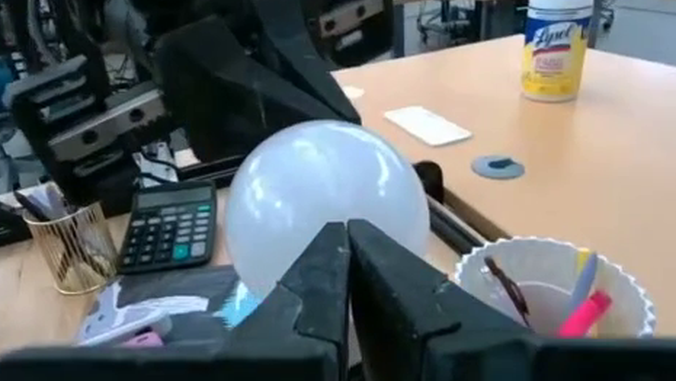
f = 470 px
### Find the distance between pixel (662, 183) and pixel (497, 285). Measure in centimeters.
roughly 44.8 cm

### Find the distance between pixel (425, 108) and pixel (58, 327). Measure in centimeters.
roughly 72.9 cm

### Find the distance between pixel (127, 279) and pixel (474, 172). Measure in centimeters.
roughly 49.8 cm

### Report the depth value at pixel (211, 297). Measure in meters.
0.501 m, roughly.

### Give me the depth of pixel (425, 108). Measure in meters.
Depth: 0.947 m.

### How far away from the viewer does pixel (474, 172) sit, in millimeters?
713 mm from the camera.

